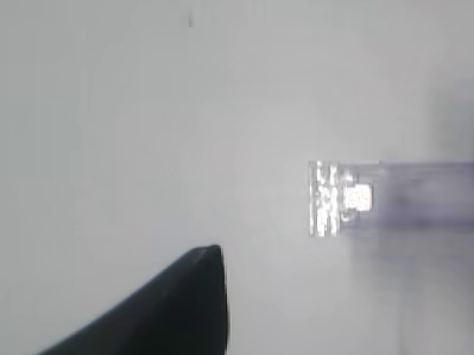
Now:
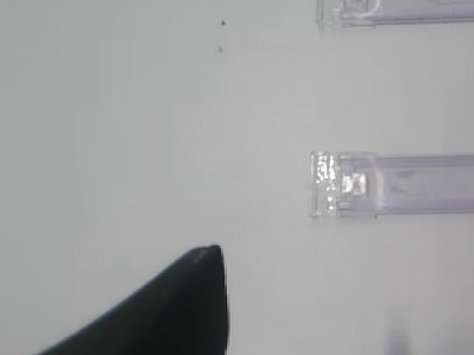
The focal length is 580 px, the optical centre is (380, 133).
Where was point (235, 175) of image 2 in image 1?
[227, 185]
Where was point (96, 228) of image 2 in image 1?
[85, 246]
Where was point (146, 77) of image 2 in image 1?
[109, 60]
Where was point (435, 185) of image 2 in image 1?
[447, 200]
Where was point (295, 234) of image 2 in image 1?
[297, 253]
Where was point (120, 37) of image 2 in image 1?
[69, 3]
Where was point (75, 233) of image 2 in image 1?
[64, 251]
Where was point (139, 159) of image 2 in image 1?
[118, 166]
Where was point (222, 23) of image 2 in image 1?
out of view
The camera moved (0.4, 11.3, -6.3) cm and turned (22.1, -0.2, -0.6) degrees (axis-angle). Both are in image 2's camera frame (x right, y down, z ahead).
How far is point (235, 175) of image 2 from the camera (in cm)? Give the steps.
Match in image 1: (227, 185)
Lens distortion: small
With the camera's turn undone = (227, 185) rotated by (-22.1, 0.2, 0.6) degrees = (209, 429)
Parallax in y = 429 - 175 = 254 px
Pixels from centre = 429 - 133 = 296 px
Depth = (focal length · move down - pixels from centre · move ahead) / parallax = (580 · 11.3 - 296 · (-6.3)) / 254 = (6554 - (-1864.8)) / 254 = 8418.8 / 254 = 33.1 cm
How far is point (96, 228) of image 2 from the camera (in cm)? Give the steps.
Match in image 1: (85, 246)
Lens distortion: small
With the camera's turn undone = (85, 246) rotated by (-22.1, 0.2, 0.6) degrees = (35, 507)
Parallax in y = 507 - 228 = 279 px
Pixels from centre = 507 - 133 = 374 px
Depth = (focal length · move down - pixels from centre · move ahead) / parallax = (580 · 11.3 - 374 · (-6.3)) / 279 = (6554 - (-2356.2)) / 279 = 8910.2 / 279 = 31.9 cm
